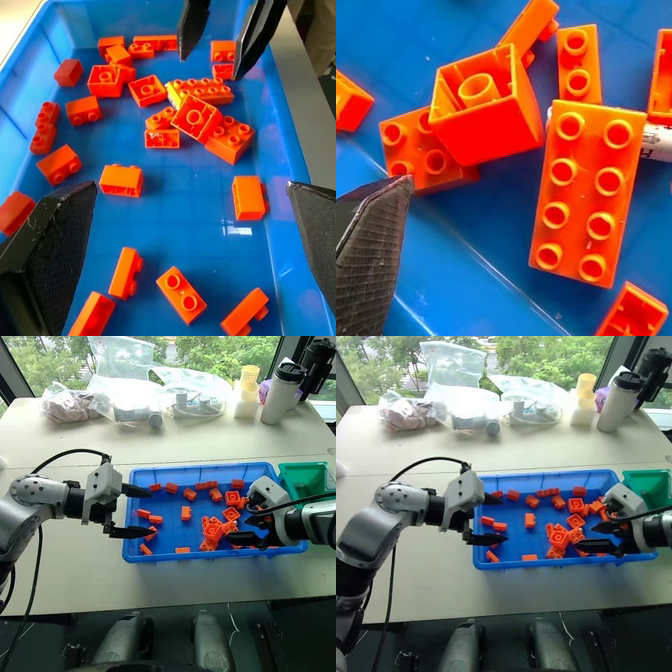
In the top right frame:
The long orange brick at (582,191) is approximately 3.0 centimeters in width.
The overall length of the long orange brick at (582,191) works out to 6.0 centimeters.
